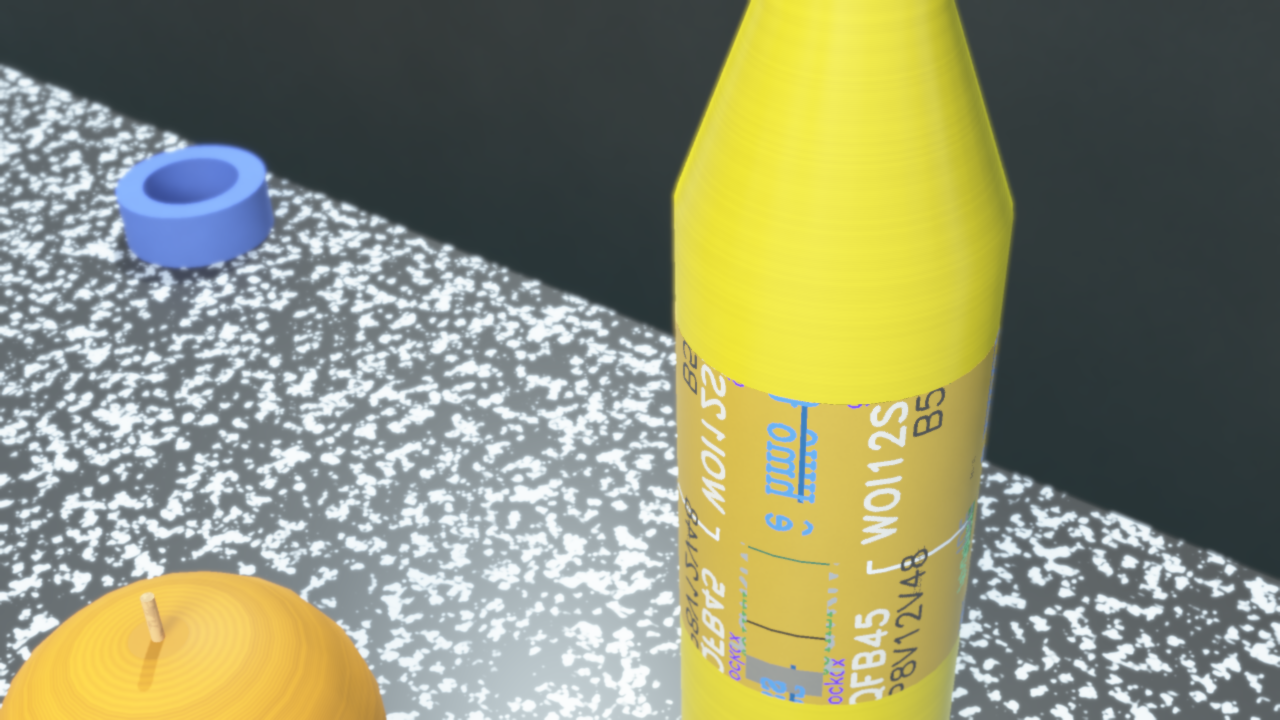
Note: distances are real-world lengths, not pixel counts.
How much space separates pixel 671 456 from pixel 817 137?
20.2cm

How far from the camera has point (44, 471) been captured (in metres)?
0.448

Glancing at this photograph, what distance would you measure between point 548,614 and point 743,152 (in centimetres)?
17.0

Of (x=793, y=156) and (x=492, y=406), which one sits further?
(x=492, y=406)

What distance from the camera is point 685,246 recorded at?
0.279 meters

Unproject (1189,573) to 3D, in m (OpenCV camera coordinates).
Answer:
(0.138, 0.054, 0.403)

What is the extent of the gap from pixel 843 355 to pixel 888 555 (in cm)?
4.8

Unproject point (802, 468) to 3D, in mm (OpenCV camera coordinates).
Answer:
(29, 19, 284)

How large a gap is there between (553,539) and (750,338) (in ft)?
0.526

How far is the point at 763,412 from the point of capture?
11.06 inches

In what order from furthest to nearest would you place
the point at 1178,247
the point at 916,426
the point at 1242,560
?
the point at 1242,560 → the point at 1178,247 → the point at 916,426

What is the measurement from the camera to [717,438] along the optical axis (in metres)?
0.292

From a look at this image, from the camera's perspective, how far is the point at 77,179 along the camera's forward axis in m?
0.584

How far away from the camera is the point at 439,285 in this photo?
52.0 cm

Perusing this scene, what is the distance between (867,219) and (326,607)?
202mm

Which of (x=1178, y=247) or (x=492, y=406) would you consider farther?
(x=1178, y=247)

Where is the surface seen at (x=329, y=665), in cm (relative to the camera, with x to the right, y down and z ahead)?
(-5.9, 5.8, 30.5)

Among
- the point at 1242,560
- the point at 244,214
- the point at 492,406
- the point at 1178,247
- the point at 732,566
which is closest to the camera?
the point at 732,566

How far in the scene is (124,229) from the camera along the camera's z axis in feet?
1.780

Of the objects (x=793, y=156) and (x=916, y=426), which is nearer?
(x=793, y=156)

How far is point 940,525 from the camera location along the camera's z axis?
300mm

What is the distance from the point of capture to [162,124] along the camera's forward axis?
1.183 metres

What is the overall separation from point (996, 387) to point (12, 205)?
19.05 inches
